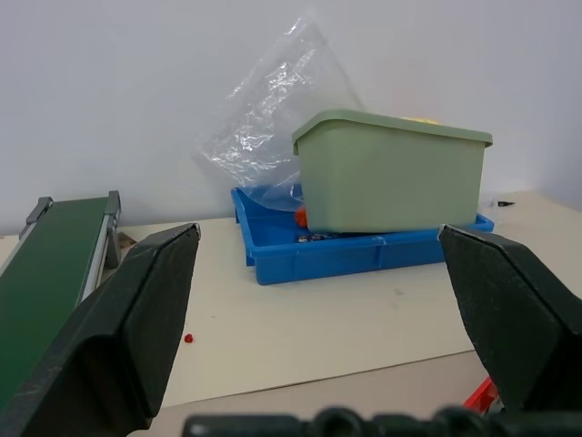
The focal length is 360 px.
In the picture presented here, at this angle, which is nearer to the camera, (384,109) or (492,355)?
(492,355)

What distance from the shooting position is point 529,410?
66mm

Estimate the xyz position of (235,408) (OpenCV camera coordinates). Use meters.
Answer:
(-0.046, 0.161, 0.298)

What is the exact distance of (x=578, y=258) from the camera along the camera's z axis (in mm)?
532

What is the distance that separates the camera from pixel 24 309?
30.8 centimetres

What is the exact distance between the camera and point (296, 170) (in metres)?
0.578

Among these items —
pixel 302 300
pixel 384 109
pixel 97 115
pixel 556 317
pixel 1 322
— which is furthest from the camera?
pixel 384 109

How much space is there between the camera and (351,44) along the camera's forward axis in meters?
0.609

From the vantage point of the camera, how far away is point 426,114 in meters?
0.679

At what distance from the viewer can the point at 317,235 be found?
0.508m

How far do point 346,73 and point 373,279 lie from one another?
363 millimetres

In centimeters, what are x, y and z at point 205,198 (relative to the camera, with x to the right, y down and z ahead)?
(-14.9, -3.3, 62.6)

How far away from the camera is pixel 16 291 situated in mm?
333

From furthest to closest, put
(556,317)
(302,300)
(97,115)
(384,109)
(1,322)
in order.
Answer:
(384,109) → (97,115) → (302,300) → (1,322) → (556,317)

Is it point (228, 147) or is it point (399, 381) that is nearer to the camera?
point (399, 381)

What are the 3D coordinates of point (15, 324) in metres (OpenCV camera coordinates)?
(-0.227, 0.089, 0.291)

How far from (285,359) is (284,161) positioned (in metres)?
0.339

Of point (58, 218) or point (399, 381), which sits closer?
point (399, 381)

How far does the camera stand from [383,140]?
471mm

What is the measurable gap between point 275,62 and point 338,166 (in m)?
0.246

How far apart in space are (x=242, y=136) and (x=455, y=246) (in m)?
0.533

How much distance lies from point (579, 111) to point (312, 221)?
69.1 cm

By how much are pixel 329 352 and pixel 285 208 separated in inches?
10.47
